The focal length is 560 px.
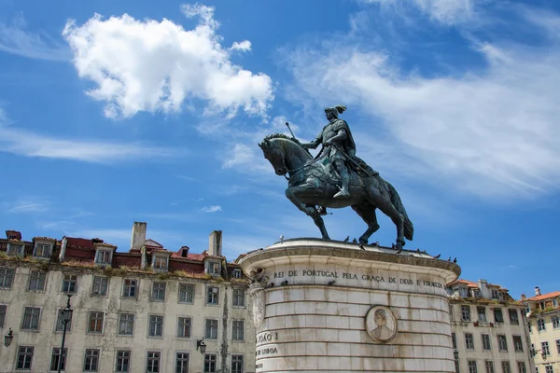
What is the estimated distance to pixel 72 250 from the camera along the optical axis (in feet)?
136

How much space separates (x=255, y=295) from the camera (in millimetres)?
16547

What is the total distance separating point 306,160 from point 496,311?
43.6 meters

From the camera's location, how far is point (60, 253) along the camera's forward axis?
134ft

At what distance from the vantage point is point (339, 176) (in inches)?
698

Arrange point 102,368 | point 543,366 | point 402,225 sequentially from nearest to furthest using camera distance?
point 402,225, point 102,368, point 543,366

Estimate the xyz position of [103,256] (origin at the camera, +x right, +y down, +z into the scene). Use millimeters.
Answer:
(-13165, 5245, 41750)

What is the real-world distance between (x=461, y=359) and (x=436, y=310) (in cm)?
3793

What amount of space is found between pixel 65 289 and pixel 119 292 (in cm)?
365

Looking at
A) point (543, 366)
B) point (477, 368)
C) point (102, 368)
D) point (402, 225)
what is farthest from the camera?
point (543, 366)

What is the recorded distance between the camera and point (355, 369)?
1502 centimetres

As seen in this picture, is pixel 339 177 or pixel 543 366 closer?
pixel 339 177

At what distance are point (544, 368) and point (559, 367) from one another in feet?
7.78

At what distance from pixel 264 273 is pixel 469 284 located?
44.8 meters

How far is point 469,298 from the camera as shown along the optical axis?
5338cm

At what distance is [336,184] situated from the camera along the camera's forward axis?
57.8 ft

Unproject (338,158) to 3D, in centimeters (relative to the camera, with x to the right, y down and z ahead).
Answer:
(187, -91, 1794)

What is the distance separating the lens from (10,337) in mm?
34750

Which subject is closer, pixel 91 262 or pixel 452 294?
pixel 91 262

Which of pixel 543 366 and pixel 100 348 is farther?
pixel 543 366

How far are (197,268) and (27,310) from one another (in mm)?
12597

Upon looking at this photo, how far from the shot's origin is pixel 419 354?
52.6ft

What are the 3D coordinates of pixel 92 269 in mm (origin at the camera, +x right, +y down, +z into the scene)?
(-13543, 5978, 40594)
